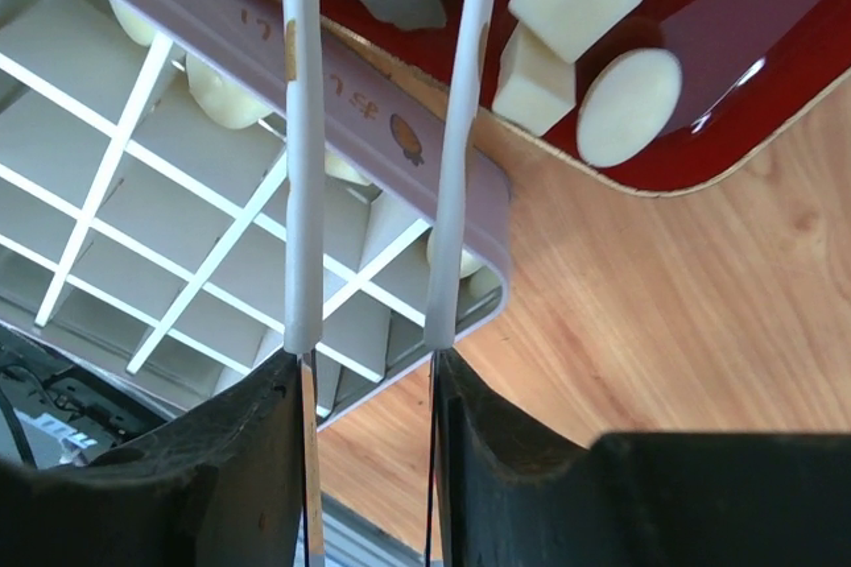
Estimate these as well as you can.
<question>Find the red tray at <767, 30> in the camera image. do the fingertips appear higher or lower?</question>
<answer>lower</answer>
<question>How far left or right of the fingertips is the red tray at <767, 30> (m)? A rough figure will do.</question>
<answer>right by 0.12 m</answer>
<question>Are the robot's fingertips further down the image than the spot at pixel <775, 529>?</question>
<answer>no</answer>
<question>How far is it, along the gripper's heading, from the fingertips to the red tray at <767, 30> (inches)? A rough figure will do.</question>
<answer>4 in</answer>
